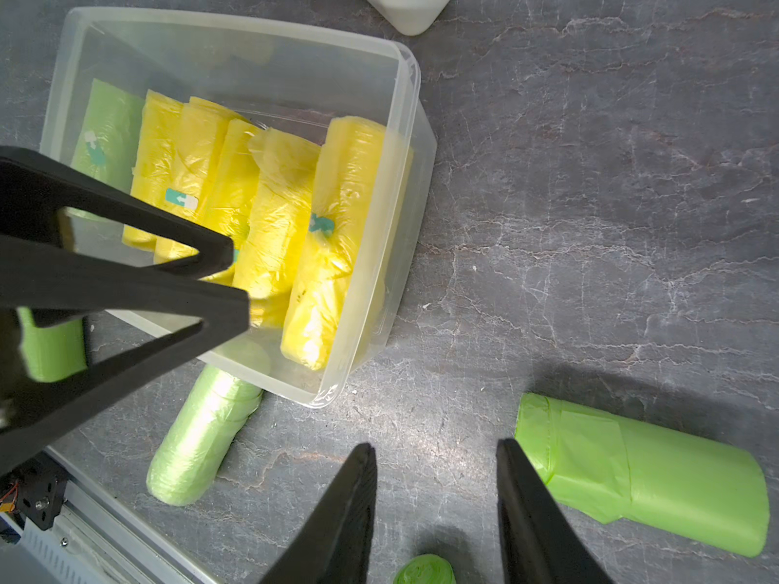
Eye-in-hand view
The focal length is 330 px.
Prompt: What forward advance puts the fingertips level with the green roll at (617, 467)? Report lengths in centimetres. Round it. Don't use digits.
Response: six centimetres

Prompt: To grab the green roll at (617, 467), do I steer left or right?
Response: right

